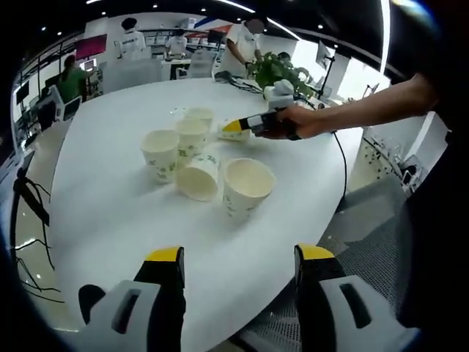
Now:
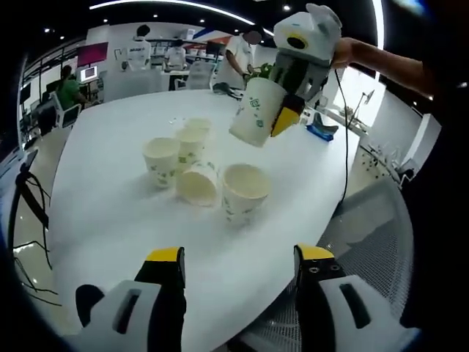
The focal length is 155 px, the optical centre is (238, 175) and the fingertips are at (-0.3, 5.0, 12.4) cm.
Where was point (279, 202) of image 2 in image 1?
[281, 197]
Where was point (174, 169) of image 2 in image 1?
[174, 163]
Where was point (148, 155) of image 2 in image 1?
[146, 149]
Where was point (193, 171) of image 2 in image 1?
[193, 167]
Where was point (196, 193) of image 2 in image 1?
[197, 189]
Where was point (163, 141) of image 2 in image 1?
[162, 135]
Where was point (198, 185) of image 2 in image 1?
[198, 181]
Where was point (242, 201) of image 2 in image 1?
[244, 199]
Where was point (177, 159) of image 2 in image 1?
[177, 152]
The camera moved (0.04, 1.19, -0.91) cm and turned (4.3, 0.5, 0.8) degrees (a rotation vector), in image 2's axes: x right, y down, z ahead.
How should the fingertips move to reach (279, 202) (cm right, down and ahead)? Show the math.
Same point in image 1: (281, 197)
Lens distortion: small
Corrected for the turn = (281, 197) rotated by (-4.3, -0.5, -0.8) degrees = (281, 208)
Shift in y = 208 − 202 = 6 px, too small to triangulate
Depth by eye ≈ 33.3 cm
Right of the camera ≈ 9.2 cm
Down from the camera ≈ 6.0 cm
Offset = (right, down, depth) − fingertips = (9.2, 6.0, 33.3) − (-0.3, 5.0, 12.4) = (9.5, 1.0, 20.9) cm
Would the fingertips close on that exact spot? no
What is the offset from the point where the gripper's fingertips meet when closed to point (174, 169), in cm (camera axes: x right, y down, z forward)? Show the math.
Same point in image 1: (174, 163)
Lens distortion: small
Corrected for the turn = (174, 163) rotated by (-4.3, -0.5, -0.8) degrees = (173, 176)
Shift in y = 176 − 169 = 7 px, too small to triangulate
Depth by eye ≈ 27.1 cm
Right of the camera ≈ -11.8 cm
Down from the camera ≈ -1.0 cm
Offset = (right, down, depth) − fingertips = (-11.8, -1.0, 27.1) − (-0.3, 5.0, 12.4) = (-11.5, -6.0, 14.7) cm
Would the fingertips close on that exact spot? no
